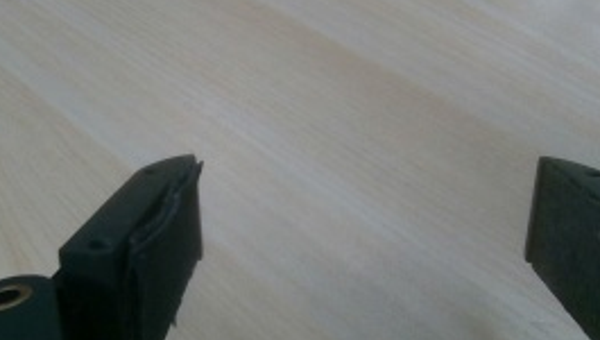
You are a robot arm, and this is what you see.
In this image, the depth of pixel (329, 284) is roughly 131mm.
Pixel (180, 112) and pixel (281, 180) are 45mm apart.
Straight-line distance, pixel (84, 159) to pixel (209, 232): 51mm.
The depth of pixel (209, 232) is 142mm.
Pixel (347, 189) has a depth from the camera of 144mm.
